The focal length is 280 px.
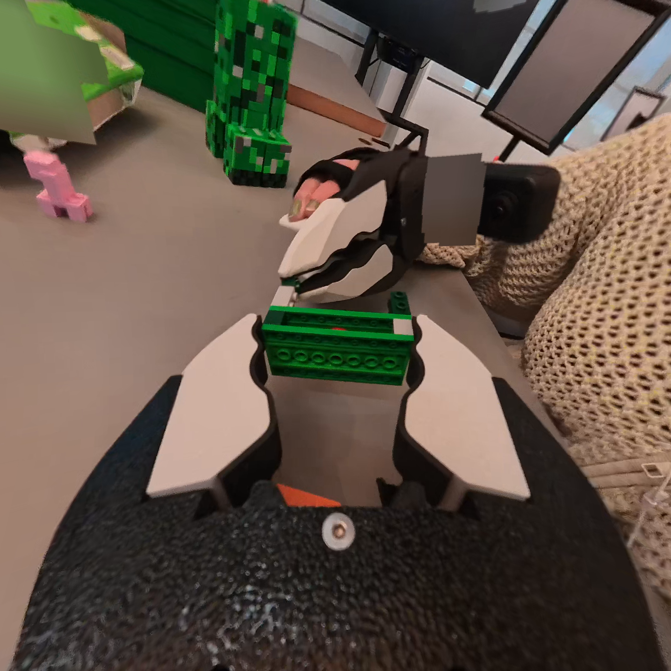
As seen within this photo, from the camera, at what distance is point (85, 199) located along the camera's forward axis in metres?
0.208

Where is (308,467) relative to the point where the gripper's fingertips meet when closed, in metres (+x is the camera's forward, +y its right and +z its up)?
(0.010, -0.016, -0.081)

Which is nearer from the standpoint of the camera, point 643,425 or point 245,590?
point 245,590

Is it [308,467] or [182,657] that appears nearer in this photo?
[182,657]

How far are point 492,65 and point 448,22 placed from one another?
468mm

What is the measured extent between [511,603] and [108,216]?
1.010 ft

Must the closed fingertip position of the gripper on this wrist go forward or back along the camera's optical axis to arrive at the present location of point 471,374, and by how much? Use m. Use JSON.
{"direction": "back", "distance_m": 0.053}

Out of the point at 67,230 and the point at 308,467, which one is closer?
the point at 308,467

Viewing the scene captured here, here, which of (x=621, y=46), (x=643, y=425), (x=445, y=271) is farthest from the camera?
(x=621, y=46)

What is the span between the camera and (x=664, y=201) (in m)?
0.209

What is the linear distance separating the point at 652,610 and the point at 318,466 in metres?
0.212

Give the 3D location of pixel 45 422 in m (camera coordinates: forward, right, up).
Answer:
(0.129, -0.133, -0.040)

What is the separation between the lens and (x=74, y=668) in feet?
0.119

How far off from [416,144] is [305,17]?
162.7cm

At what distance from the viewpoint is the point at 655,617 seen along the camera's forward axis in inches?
6.36

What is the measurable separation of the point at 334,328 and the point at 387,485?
0.099 metres

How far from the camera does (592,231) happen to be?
269 mm

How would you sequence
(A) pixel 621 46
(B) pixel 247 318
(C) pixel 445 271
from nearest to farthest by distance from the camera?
(B) pixel 247 318 → (C) pixel 445 271 → (A) pixel 621 46

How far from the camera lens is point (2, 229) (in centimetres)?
18.5

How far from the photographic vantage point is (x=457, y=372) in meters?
0.091

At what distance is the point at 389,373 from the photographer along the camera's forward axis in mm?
127

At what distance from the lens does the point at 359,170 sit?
0.169 metres

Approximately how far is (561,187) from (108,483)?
0.399 metres

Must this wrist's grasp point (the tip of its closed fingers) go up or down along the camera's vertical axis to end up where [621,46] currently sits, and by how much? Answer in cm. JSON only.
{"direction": "up", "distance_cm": 66.7}

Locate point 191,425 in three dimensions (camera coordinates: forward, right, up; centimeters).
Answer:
(7.3, -3.7, -2.3)

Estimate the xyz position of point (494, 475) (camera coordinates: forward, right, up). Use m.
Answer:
(0.062, 0.035, -0.031)

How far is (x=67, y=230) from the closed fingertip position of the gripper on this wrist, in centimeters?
21.3
